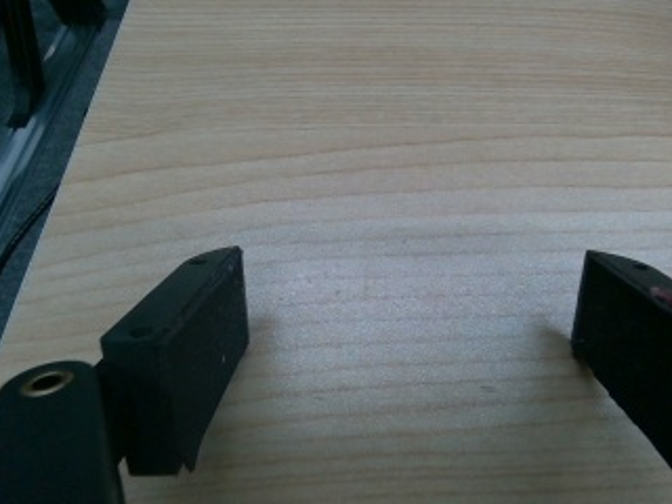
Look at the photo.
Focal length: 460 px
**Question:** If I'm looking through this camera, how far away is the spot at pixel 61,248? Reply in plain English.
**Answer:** About 0.118 m.

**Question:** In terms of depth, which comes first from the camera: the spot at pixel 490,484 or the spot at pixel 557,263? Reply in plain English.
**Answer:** the spot at pixel 490,484

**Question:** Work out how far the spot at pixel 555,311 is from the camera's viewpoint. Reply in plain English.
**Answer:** Estimated at 0.103 m.

